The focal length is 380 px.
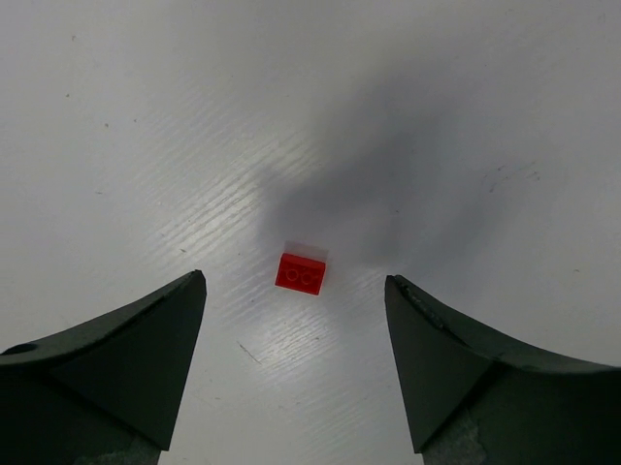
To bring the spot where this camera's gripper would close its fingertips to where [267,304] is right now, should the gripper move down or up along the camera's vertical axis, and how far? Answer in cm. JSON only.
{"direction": "down", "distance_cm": 2.2}

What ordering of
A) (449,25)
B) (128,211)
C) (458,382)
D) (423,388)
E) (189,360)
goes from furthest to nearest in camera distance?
(128,211) > (449,25) > (189,360) > (423,388) > (458,382)

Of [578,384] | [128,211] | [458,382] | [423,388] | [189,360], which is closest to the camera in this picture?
[578,384]

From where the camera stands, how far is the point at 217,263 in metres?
0.211

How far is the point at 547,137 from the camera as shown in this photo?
18.7 centimetres

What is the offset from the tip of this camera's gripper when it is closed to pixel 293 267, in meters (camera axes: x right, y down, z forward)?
(-0.002, 0.000, 0.051)

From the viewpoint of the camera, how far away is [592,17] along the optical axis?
175 mm

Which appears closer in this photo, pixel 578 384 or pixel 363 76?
pixel 578 384

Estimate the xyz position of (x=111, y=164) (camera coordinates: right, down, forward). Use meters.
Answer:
(-0.106, -0.038, 0.203)

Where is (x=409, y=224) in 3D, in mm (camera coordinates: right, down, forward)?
(53, -6, 200)

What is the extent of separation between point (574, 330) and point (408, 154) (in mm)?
136

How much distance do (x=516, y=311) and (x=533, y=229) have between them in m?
0.046

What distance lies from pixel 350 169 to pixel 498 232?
0.277ft

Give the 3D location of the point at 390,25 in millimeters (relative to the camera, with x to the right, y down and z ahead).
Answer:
(39, -100, 180)

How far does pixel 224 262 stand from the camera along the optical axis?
8.31 inches

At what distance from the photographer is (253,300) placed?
8.47 inches

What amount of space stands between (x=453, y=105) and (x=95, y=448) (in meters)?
0.192

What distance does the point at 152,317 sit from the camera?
10.1 cm

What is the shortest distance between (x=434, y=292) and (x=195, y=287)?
0.131 meters

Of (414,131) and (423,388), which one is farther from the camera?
(414,131)

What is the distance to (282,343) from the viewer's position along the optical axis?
220 millimetres

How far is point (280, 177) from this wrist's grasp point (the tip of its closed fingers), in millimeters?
69

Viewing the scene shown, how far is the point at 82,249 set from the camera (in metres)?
0.214

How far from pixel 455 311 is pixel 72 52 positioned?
21.6cm

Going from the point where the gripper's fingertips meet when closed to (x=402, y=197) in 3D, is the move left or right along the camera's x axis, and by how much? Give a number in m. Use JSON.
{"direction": "right", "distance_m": 0.054}

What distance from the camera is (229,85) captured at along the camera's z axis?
19.0 centimetres

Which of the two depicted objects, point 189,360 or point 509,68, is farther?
point 509,68
